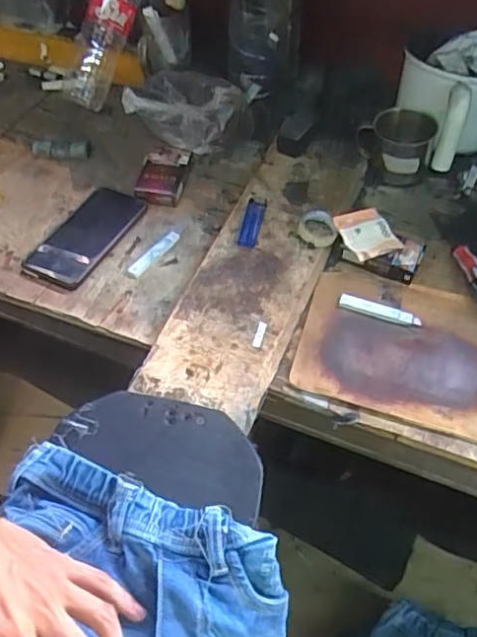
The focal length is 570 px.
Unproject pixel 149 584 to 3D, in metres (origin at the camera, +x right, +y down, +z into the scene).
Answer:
(-0.069, 0.205, 0.449)

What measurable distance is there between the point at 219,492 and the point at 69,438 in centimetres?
14.8

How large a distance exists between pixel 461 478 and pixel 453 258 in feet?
0.841

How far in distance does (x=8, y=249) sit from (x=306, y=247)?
14.14 inches

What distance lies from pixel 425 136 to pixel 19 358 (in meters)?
1.086

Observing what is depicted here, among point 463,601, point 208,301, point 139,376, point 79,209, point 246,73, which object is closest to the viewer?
point 139,376

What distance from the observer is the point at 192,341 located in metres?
0.605

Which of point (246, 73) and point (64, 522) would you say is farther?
point (246, 73)

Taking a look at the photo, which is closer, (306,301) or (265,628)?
(265,628)

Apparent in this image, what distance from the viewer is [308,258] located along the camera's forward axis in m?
0.675

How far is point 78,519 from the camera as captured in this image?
47.5cm

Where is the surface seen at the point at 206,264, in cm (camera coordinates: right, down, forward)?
(-3.7, -6.3, 66.5)

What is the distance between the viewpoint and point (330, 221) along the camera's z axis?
0.691 metres

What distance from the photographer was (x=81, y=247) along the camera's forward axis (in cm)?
67.9

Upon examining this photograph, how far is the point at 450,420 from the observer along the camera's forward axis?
1.871 feet

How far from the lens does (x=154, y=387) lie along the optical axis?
22.61 inches

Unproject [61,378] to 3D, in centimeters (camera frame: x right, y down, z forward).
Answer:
(-43.1, 14.5, 140.9)

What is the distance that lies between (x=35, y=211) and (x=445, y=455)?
1.882 ft

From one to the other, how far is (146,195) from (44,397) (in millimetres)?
842

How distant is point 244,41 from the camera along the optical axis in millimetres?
781

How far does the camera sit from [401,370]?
60.6 cm

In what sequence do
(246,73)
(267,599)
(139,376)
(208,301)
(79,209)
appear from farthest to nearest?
(246,73)
(79,209)
(208,301)
(139,376)
(267,599)
